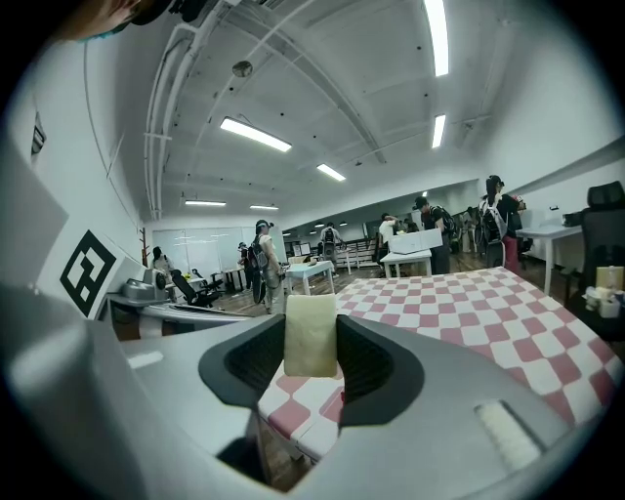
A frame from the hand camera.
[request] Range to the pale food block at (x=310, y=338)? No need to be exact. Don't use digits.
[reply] nine centimetres
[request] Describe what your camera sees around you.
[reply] I'm in a large white room with bright strip lights on the ceiling, and several people are standing around tables in the background. My dark gripper jaws are in the foreground, above a table with a checked covering. There are also office chairs and more work tables around the room.
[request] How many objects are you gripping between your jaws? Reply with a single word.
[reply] One
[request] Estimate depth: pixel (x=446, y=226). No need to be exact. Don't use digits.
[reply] one hundred sixty-eight centimetres
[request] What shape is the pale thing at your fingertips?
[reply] It looks roughly rectangular, like a small upright block.
